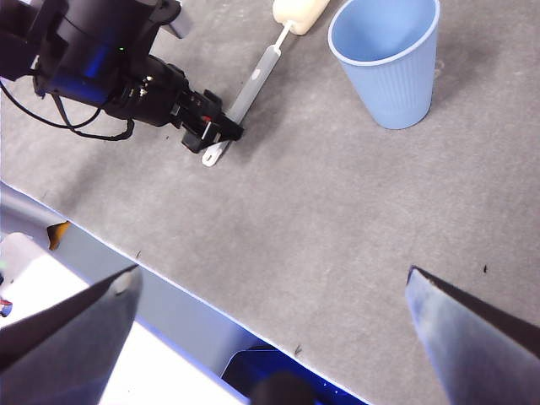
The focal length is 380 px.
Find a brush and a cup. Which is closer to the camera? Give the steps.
Brush: pixel (257, 76), depth: about 46.0 cm
Cup: pixel (387, 59), depth: about 27.3 cm
Compare the depths: 27.3 < 46.0
Closer: cup
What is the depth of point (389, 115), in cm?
34.2
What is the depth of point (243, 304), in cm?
36.0
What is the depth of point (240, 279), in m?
0.371
